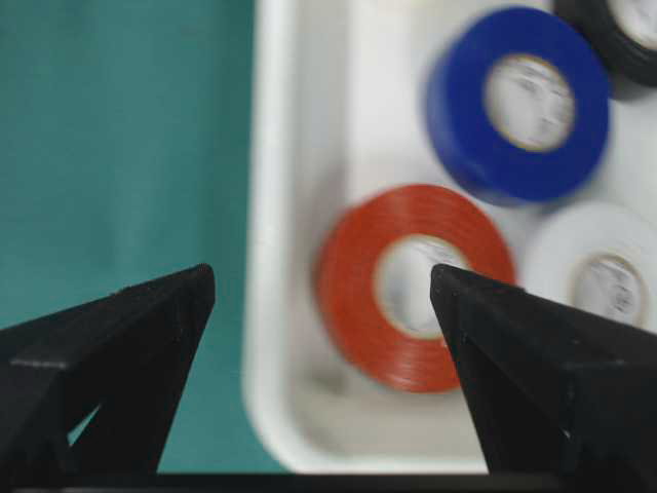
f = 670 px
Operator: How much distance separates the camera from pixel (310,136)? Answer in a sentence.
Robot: The distance from the camera to pixel (310,136) is 24.9 cm.
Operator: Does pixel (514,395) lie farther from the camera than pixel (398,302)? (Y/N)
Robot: N
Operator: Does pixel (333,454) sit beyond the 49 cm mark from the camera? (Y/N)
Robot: N
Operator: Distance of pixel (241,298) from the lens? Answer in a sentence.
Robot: Pixel (241,298) appears at a camera distance of 24.1 cm.
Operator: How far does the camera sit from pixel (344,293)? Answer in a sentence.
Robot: The camera's distance to pixel (344,293) comes out to 22.9 cm.
